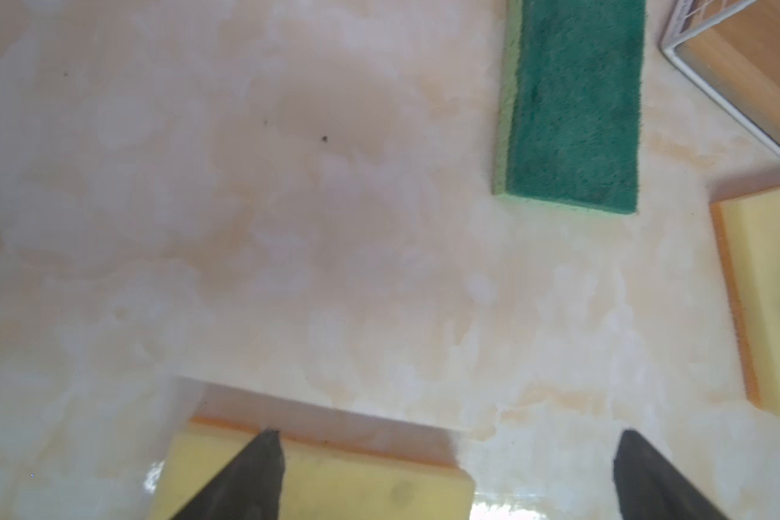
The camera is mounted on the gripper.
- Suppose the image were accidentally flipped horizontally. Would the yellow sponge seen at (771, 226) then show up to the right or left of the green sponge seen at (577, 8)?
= left
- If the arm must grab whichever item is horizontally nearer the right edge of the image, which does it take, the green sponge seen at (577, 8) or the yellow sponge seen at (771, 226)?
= the yellow sponge
